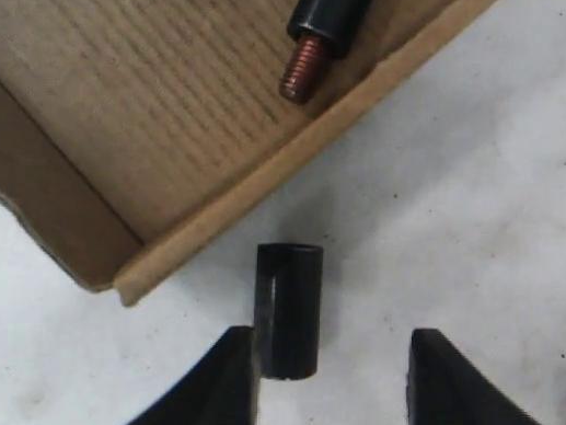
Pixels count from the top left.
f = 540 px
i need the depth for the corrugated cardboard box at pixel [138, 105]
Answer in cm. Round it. 15
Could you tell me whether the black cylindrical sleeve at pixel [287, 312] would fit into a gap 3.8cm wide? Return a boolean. true
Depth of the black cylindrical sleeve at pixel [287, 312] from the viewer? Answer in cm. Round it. 14
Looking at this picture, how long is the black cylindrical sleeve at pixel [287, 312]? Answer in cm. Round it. 3
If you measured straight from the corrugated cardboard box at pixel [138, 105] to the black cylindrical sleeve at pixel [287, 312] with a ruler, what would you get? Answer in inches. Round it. 3
